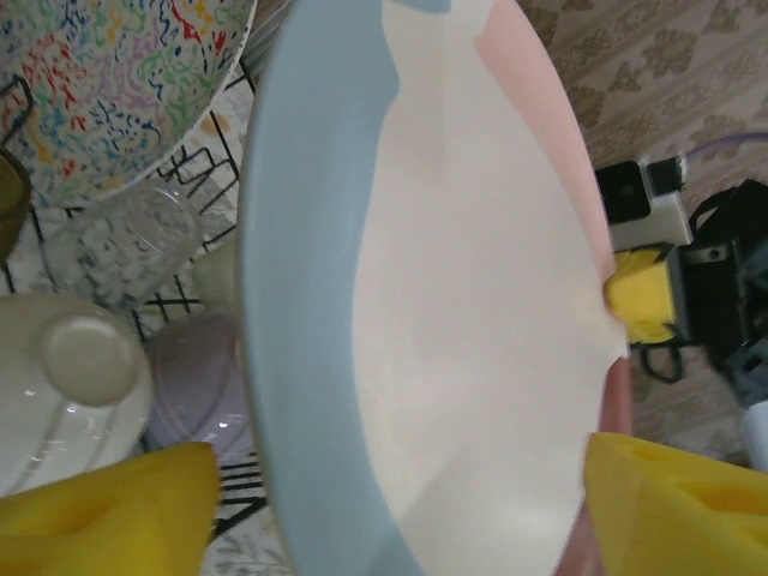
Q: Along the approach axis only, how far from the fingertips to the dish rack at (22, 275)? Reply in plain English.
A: Depth-wise, along the approach, the dish rack at (22, 275) lies in front of the fingers by 21.0 cm.
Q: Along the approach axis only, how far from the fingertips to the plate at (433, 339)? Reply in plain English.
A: Depth-wise, along the approach, the plate at (433, 339) lies in front of the fingers by 3.3 cm.
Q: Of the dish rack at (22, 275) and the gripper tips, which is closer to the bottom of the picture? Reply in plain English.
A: The gripper tips are closer to the bottom edge than the dish rack at (22, 275).
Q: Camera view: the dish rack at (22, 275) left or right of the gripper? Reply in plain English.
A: To reach the dish rack at (22, 275), the hand has to go left.
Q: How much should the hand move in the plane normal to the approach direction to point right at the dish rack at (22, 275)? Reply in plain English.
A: The sideways and vertical offset from the gripper's axis to the dish rack at (22, 275) is 24.6 cm to the left and 5.4 cm down.
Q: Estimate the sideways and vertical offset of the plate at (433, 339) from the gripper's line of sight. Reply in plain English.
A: The horizontal and vertical correction to target the plate at (433, 339) is 1.0 cm to the right and 0.8 cm up.
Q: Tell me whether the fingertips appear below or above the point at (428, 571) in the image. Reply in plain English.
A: In the image, the fingertips are above the point at (428, 571).
